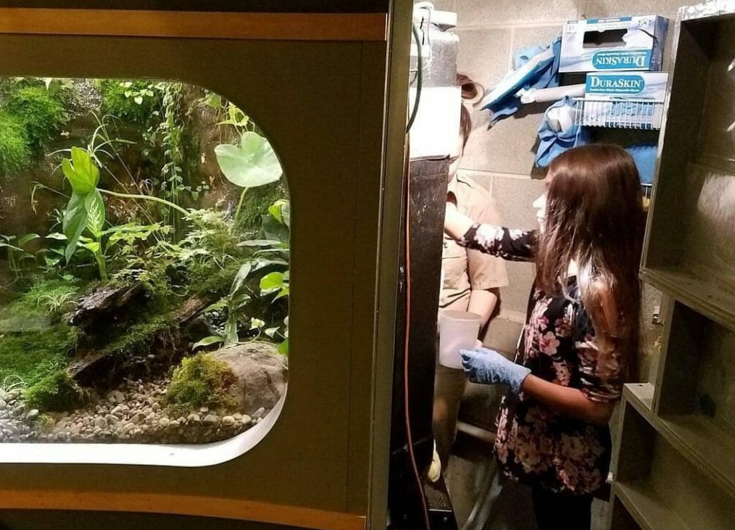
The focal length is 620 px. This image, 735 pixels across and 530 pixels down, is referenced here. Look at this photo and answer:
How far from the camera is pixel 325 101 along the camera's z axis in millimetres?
766

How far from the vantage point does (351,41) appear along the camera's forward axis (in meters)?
0.74

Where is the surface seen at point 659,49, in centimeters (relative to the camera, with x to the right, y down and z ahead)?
(76, -56, 160)

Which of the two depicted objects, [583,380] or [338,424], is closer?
[338,424]

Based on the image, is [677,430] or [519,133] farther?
[519,133]

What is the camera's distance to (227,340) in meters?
1.01

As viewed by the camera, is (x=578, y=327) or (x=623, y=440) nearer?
(x=623, y=440)

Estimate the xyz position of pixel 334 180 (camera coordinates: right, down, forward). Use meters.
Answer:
(-0.04, -0.11, 0.79)

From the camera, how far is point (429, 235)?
1536mm

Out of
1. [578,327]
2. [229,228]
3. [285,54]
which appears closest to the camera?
[285,54]

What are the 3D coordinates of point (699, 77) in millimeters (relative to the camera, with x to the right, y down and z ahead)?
(471, -265, 879)

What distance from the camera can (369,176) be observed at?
0.78 m

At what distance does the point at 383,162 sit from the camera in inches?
30.3

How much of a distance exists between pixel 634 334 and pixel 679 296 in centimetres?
67

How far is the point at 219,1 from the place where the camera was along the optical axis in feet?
2.43

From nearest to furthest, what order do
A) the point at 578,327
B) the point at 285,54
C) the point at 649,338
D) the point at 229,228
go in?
the point at 285,54
the point at 229,228
the point at 578,327
the point at 649,338

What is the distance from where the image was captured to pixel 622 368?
4.77 ft

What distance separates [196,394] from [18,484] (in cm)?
27

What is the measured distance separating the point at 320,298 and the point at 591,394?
903 millimetres

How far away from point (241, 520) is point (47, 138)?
0.66 m

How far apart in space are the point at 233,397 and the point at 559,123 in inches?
49.5

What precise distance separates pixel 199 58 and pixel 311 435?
1.70ft

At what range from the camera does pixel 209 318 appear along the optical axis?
1025 millimetres
